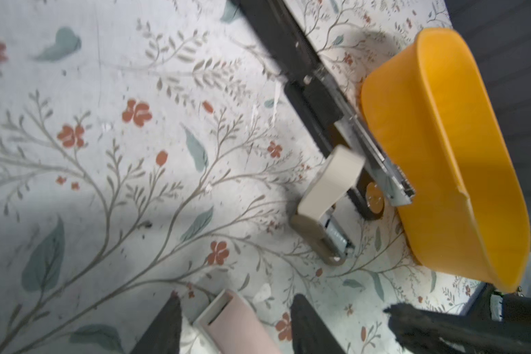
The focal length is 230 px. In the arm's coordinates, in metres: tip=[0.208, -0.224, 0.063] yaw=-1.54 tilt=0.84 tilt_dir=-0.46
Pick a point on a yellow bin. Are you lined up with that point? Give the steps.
Yellow bin: at (428, 112)
Going straight down, the gripper lands at: (192, 287)
Offset right in the image ≈ 0.183 m
Offset up in the image ≈ 0.123 m
Image right, in the arm's axes = (cos(yaw), sin(yaw)) = (cos(-1.54), sin(-1.54)) = (0.031, -1.000)
Image up, in the arm's axes = (-sin(yaw), cos(yaw)) = (1.000, 0.031)
Move = offset right · image right + offset up · image up = 0.183 · (0.031, -1.000) + 0.123 · (1.000, 0.031) = (0.129, -0.179) m
Goal = tip + move = (0.208, -0.224) + (0.129, -0.179) = (0.337, -0.403) m
Length of the move = √(0.129² + (-0.179)²) = 0.221 m
Lined up (within 0.02 m)? 0.221 ≥ 0.02, so no
